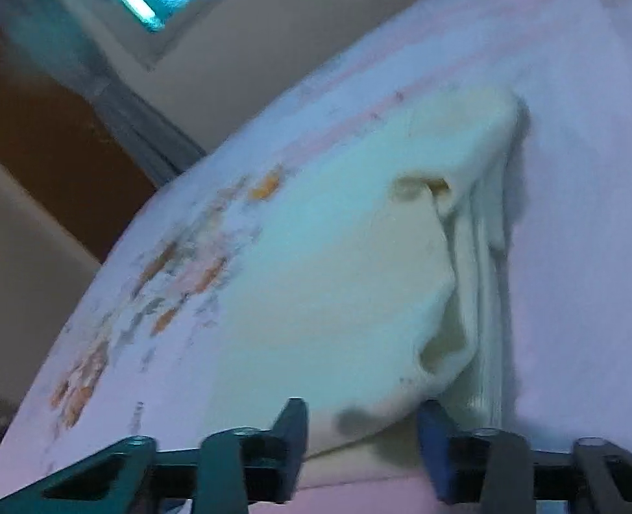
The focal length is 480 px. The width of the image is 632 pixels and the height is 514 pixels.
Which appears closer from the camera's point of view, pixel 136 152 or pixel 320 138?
pixel 320 138

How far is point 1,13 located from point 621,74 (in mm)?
2283

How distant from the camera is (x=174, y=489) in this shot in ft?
0.266

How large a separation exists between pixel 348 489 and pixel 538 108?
247 millimetres

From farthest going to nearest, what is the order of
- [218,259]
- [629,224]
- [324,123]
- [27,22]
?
[27,22] → [324,123] → [218,259] → [629,224]

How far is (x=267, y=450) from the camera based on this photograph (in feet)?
0.310

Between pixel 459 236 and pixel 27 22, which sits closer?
pixel 459 236

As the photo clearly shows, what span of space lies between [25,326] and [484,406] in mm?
2612

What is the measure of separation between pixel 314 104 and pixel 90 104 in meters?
1.548

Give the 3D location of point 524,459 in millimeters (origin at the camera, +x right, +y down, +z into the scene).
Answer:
(37, 36, 76)

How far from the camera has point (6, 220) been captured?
2320mm

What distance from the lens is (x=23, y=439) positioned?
0.676 meters

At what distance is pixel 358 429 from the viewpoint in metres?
0.148

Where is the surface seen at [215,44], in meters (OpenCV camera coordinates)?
(-0.406, -0.834, 1.741)

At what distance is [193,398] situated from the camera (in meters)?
0.331

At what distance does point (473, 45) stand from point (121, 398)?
49.7cm

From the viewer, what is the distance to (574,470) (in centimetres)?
7.2

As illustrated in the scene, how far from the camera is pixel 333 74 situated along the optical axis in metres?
0.837

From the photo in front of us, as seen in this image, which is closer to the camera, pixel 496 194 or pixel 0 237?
pixel 496 194

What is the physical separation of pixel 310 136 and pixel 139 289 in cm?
34.2

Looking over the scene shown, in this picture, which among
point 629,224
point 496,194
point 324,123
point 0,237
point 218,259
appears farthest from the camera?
point 0,237

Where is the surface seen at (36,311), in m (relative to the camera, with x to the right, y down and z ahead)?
(-1.510, 0.258, 2.271)

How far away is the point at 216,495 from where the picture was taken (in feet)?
0.223
